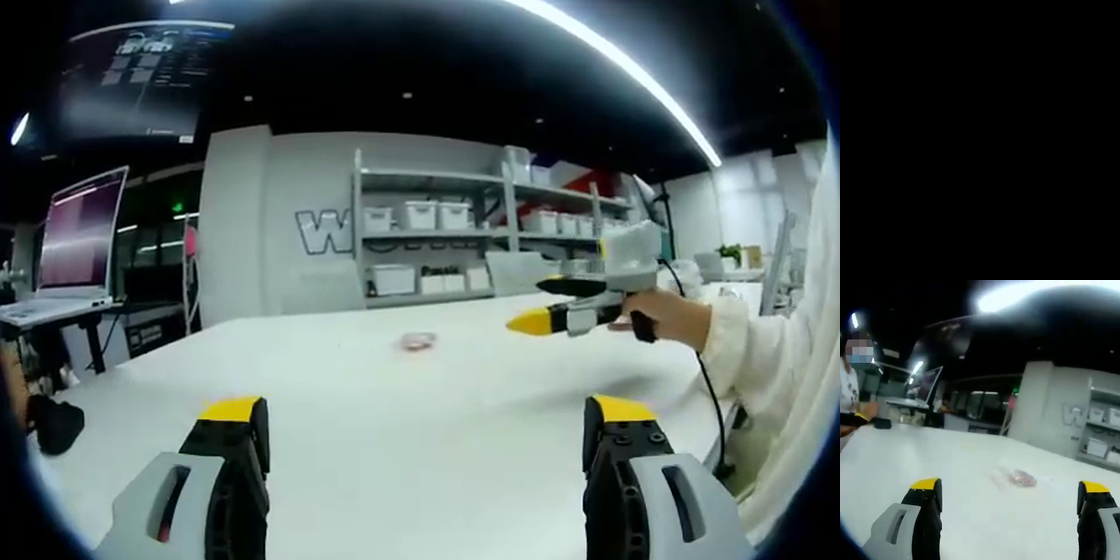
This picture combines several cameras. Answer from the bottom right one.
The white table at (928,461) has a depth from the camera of 31.7 centimeters.
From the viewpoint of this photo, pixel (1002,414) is 335.4 centimeters away.
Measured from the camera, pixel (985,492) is 23.4 centimeters away.
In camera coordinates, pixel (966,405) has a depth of 438.9 centimeters.
